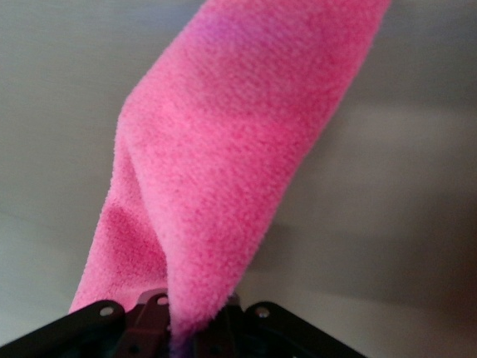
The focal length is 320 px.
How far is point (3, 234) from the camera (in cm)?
21.1
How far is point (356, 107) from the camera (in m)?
0.118
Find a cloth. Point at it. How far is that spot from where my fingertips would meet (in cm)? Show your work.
Where the fingertips would meet: pixel (196, 276), depth: about 16.4 cm
Cloth: pixel (231, 166), depth: about 11.6 cm
Forward = object depth - fingertip depth = 11.6 - 16.4 = -4.8 cm
Right of the fingertips: about 1.6 cm
Down from the fingertips: about -5.7 cm
Total distance = sqrt(forward^2 + right^2 + down^2) = sqrt((-4.8)^2 + 1.6^2 + (-5.7)^2) = 7.6 cm
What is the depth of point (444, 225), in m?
0.129
